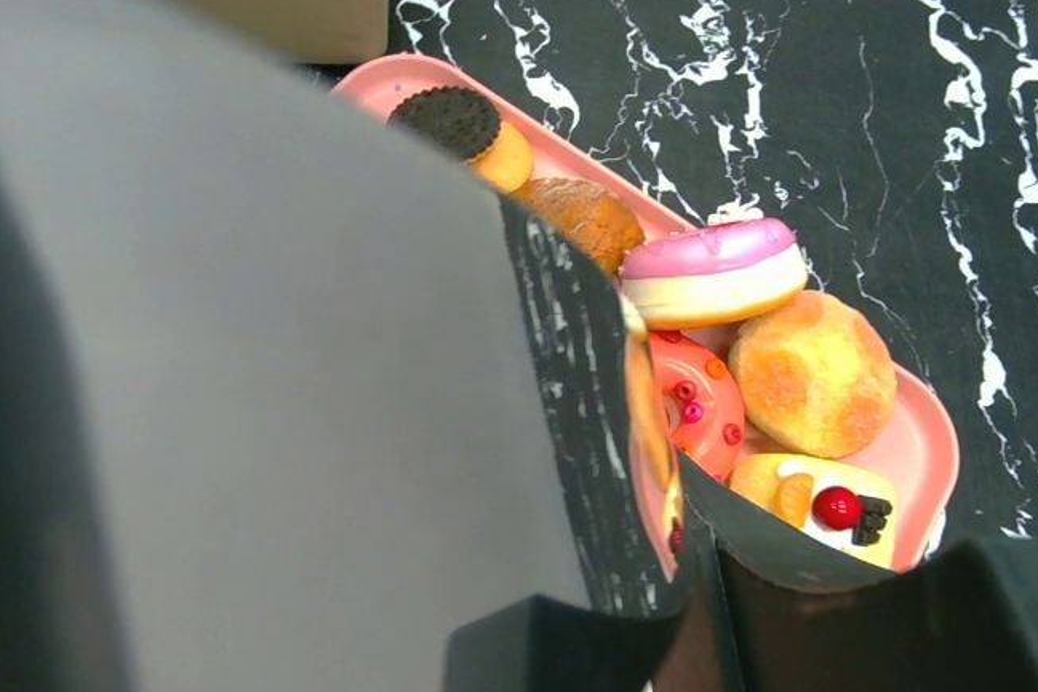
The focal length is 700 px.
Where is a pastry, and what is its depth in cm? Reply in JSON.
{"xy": [810, 361], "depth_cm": 25.6}
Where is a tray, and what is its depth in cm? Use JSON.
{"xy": [914, 451], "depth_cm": 28.7}
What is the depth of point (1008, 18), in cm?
38.2
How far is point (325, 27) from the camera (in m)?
0.285
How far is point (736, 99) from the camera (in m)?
0.341
